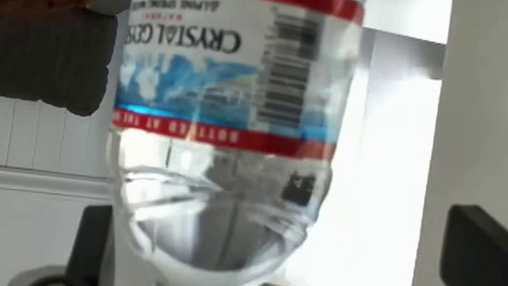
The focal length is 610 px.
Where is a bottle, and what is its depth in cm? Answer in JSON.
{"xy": [246, 10], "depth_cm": 14.7}
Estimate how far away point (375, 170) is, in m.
1.233
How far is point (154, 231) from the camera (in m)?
0.161
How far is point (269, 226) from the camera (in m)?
0.161
